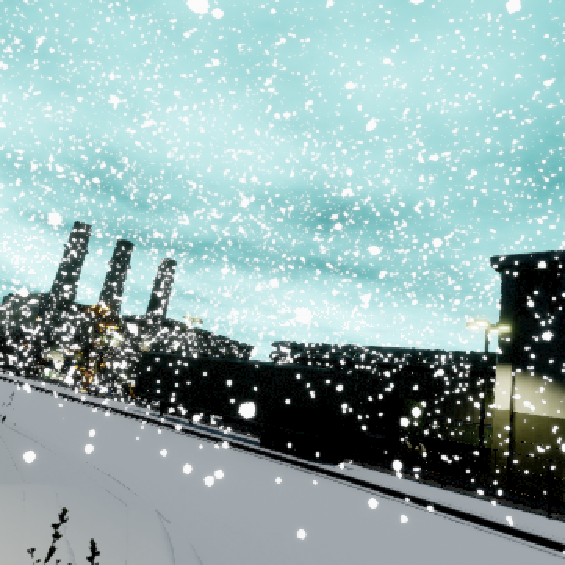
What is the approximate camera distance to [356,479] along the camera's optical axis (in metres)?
17.0

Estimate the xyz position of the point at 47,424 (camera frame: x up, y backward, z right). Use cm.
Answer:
(-422, -1409, -703)

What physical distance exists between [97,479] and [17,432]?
3803 millimetres

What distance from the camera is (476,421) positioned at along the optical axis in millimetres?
38713

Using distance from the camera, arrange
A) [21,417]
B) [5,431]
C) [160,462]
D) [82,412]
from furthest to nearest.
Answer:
[82,412] → [21,417] → [160,462] → [5,431]

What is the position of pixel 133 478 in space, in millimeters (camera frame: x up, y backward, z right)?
(-3514, -8805, -2737)

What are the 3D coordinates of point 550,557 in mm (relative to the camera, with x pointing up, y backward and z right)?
(-5583, -11276, 5271)

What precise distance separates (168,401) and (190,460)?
49.1 ft

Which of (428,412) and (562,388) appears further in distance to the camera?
(428,412)

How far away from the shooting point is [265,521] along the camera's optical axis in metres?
7.81

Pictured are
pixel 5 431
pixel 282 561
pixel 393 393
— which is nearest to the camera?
pixel 282 561

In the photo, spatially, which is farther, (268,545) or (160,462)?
(160,462)

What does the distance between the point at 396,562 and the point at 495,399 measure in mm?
31650

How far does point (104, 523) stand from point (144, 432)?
15568 millimetres

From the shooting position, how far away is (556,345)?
3534 centimetres

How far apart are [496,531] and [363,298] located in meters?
8.05

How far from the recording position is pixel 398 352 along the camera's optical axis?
52.7 metres

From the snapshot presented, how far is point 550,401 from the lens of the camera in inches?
1362

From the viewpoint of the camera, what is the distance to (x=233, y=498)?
922cm

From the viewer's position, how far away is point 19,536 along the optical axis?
359cm

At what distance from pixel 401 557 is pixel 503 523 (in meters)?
6.87

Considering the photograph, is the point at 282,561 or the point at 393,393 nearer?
the point at 282,561

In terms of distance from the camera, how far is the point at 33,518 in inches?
157
